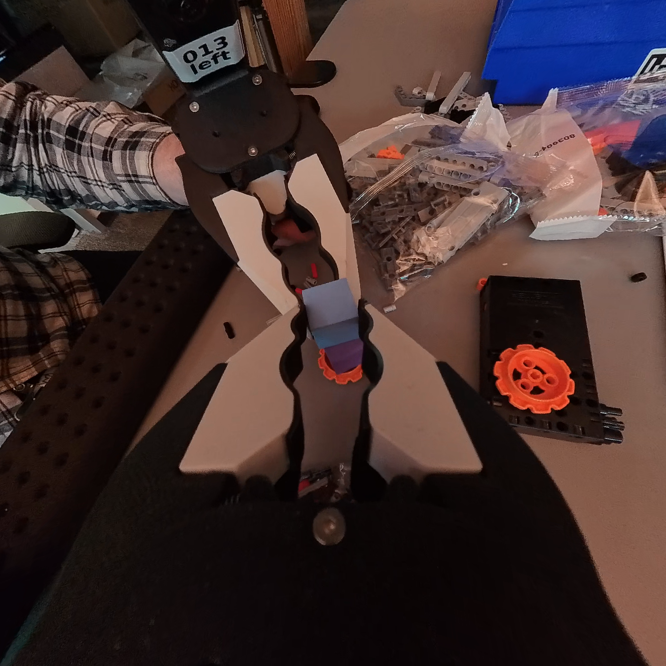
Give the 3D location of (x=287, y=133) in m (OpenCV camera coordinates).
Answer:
(-0.027, -0.117, 0.164)

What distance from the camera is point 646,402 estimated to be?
17.6cm

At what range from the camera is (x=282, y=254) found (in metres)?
0.28

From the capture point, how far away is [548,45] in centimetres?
25.7

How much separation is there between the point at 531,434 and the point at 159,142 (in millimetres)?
375

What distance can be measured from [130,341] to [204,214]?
0.462 feet

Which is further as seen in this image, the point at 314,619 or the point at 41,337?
the point at 41,337

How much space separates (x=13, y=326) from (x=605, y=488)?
559 mm

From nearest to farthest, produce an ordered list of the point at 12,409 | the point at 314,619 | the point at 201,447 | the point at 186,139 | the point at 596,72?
the point at 314,619 < the point at 201,447 < the point at 186,139 < the point at 596,72 < the point at 12,409

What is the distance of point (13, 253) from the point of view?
386 mm

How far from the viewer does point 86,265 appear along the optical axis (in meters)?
0.44

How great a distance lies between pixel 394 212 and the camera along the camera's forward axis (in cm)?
25.2

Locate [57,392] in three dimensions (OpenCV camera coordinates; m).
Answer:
(-0.225, 0.049, 0.228)

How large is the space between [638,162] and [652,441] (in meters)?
0.20

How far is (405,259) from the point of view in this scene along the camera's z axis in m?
0.24

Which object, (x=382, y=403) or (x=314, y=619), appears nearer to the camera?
(x=314, y=619)

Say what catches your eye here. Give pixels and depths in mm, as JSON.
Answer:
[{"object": "plaid sleeve", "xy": [83, 151], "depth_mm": 275}, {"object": "white label", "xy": [205, 57], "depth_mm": 144}]

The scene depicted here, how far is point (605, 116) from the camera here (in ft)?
0.82
